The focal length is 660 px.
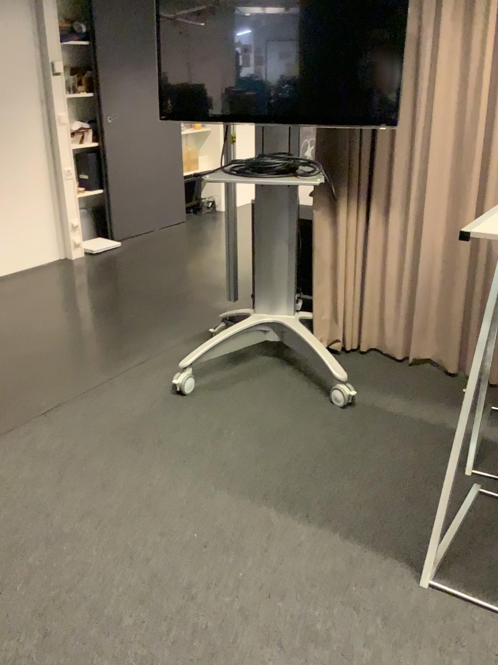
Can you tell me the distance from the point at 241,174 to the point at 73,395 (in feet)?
4.32

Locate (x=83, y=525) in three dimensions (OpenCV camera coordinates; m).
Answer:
(-0.57, 0.67, 2.28)

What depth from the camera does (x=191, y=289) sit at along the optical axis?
4.63 metres

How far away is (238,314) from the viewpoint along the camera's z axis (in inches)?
157

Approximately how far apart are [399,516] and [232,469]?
0.66m

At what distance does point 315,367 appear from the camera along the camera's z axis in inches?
131

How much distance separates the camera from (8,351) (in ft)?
12.1

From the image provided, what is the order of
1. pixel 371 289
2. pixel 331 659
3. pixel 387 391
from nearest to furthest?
pixel 331 659, pixel 387 391, pixel 371 289

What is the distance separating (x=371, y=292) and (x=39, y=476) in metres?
1.89

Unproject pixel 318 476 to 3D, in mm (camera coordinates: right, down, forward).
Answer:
(268, 550, 2548)

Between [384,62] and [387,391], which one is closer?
[384,62]

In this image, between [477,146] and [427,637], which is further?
[477,146]

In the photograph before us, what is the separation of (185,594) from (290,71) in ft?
7.04

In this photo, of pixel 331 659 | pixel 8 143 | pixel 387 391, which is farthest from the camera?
pixel 8 143

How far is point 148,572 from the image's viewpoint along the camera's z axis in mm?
2073

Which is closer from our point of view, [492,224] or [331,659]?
[492,224]

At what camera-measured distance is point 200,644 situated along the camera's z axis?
1.82 m

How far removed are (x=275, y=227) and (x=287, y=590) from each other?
184cm

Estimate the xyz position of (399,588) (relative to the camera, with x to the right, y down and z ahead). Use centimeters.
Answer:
(45, 77, 200)

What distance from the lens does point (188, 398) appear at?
313cm

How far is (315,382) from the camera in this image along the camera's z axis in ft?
10.9

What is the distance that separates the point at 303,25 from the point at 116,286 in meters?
2.49

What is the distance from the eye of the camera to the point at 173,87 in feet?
9.89
